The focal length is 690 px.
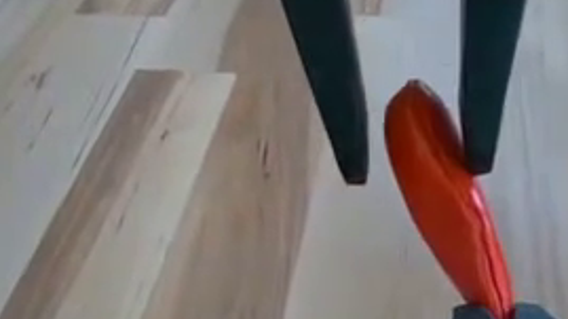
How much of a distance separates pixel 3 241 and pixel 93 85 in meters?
0.084

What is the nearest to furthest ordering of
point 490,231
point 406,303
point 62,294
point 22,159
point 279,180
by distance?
point 490,231 → point 406,303 → point 62,294 → point 279,180 → point 22,159

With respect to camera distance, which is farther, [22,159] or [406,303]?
[22,159]

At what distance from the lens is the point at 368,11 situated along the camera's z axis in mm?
332

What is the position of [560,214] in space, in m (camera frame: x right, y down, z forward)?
(0.096, 0.019, 0.227)

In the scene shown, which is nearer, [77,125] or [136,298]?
[136,298]

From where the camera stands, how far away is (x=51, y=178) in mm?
275

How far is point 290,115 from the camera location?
0.285m

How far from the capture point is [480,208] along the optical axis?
0.112 meters

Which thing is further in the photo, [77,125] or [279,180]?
[77,125]

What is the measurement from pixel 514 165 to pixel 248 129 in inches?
4.13

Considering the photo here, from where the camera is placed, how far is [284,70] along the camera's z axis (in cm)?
30.6

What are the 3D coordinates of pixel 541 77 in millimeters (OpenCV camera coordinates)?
(110, -36, 281)

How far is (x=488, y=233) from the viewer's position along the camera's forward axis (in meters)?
0.109

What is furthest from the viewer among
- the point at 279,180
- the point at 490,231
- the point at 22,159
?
the point at 22,159

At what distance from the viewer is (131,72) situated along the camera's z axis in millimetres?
317

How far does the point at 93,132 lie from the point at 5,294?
76mm

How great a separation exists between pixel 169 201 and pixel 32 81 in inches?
3.94

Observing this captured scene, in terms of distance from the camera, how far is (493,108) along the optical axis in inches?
4.40

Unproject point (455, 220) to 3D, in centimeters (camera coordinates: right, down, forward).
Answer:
(2.9, 1.0, 11.2)

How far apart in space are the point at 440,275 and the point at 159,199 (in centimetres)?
10.5

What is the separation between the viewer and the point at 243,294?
22.4cm

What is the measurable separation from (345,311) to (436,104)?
0.345ft
